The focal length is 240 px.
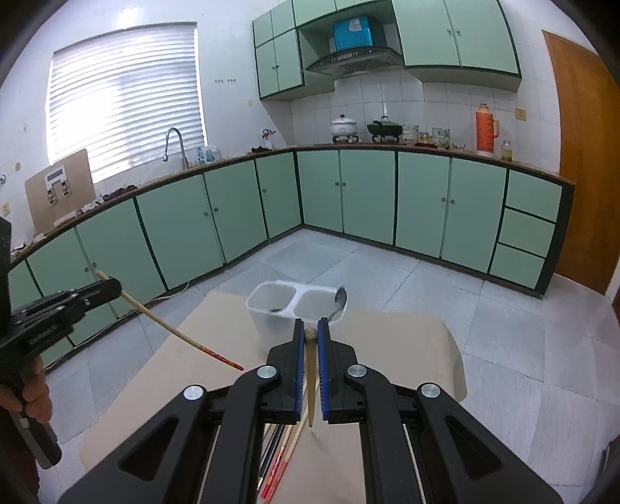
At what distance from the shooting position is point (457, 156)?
1082mm

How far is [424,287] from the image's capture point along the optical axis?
131.6 cm

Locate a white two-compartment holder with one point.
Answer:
[279, 306]

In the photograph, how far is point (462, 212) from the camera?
122.0 cm

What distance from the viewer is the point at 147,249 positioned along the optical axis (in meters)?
1.250

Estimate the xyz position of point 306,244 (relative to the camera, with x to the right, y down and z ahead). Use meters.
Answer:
(-0.033, -0.165, 1.979)

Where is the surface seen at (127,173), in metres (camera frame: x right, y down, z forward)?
(-1.440, -0.710, 1.366)

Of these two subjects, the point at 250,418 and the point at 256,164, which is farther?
the point at 256,164

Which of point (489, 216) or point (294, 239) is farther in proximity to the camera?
point (294, 239)

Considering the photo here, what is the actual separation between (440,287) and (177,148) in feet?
7.352

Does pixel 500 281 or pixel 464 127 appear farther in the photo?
pixel 464 127

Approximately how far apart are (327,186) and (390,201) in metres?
0.562

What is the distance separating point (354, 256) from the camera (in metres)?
1.725

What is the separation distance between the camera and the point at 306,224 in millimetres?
2249

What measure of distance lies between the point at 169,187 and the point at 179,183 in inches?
2.89

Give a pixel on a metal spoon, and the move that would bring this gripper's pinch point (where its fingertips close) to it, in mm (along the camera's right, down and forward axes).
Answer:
(338, 304), offset (40, 24, 216)

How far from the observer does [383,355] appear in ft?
1.255

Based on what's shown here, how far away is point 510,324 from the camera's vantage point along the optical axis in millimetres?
922

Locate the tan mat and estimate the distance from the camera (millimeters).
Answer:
(407,349), 384 millimeters

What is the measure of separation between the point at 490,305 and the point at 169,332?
6.095 ft
